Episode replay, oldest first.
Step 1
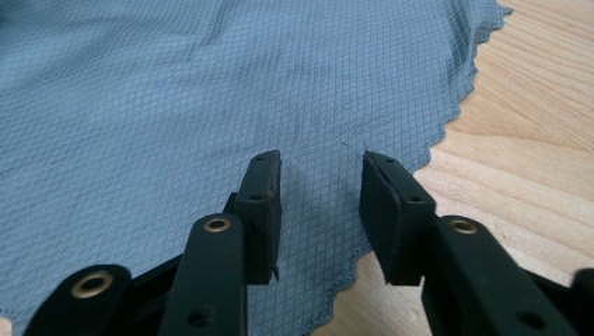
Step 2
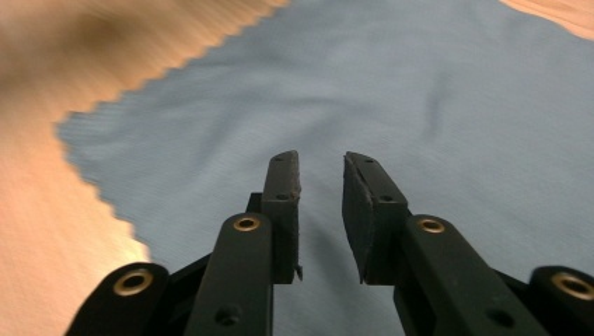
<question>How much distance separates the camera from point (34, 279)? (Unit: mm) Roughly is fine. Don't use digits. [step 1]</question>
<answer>ninety millimetres</answer>
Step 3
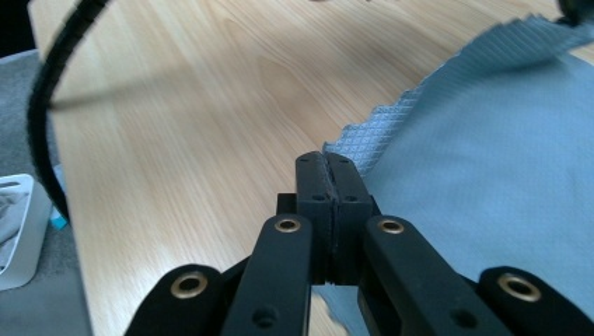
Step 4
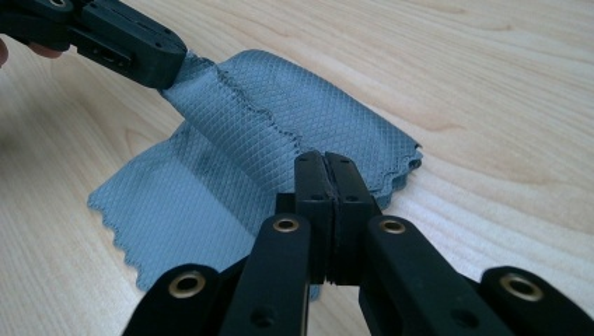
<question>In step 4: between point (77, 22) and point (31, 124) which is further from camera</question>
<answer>point (31, 124)</answer>
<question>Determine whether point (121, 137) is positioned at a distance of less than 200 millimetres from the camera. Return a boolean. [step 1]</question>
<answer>true</answer>
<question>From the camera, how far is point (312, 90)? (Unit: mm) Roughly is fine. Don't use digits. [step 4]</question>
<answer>one hundred fifty-seven millimetres</answer>
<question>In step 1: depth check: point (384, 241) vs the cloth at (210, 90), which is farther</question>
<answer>the cloth at (210, 90)</answer>
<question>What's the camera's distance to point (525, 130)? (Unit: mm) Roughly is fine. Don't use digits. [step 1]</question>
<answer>one hundred twenty-six millimetres</answer>
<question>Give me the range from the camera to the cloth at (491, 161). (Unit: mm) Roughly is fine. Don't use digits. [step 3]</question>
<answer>one hundred sixty-eight millimetres</answer>
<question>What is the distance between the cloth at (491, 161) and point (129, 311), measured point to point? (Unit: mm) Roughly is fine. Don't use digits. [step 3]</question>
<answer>one hundred ninety-four millimetres</answer>
